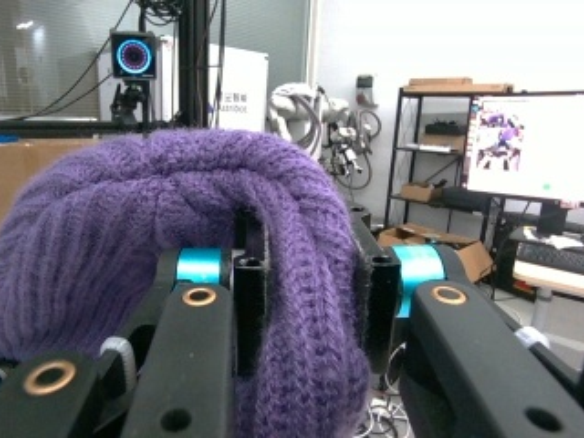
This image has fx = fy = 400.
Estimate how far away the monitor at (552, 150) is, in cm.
137.1
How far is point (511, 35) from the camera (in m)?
2.456
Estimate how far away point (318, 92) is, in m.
2.978
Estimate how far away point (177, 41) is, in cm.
129.6
